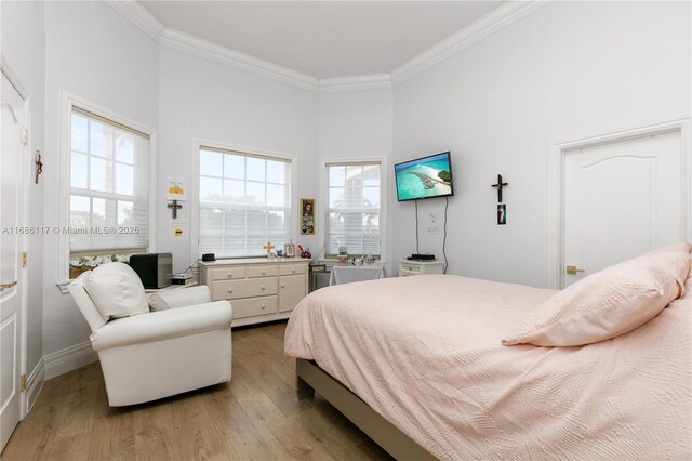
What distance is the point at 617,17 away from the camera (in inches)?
95.7

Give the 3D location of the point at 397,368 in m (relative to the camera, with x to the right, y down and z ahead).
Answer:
(0.23, 0.61, 1.37)

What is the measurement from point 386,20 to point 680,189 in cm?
306

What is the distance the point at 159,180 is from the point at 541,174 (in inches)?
159

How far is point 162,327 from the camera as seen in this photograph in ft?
6.57

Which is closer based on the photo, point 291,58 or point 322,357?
point 322,357

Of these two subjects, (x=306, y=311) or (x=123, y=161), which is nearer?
(x=306, y=311)

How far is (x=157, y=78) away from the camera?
362cm

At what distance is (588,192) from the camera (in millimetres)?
2654

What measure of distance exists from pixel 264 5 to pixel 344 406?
3.75 m

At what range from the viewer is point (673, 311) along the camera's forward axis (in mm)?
860

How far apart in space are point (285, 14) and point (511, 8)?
91.4 inches

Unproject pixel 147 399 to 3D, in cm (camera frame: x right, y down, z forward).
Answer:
(-129, 110, 203)

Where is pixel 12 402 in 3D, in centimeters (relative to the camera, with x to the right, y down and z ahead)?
(-191, 98, 178)

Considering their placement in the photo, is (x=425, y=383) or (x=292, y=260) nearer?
(x=425, y=383)

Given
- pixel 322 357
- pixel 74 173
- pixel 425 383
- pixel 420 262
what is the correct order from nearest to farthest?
pixel 425 383
pixel 322 357
pixel 74 173
pixel 420 262

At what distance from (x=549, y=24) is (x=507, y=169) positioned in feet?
4.35

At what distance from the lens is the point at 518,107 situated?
10.2 feet

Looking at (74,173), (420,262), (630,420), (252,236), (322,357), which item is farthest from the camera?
(252,236)

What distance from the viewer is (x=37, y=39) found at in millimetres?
2256

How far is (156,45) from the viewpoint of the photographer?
360 centimetres

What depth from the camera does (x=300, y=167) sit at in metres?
4.68

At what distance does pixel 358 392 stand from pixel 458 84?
354 centimetres
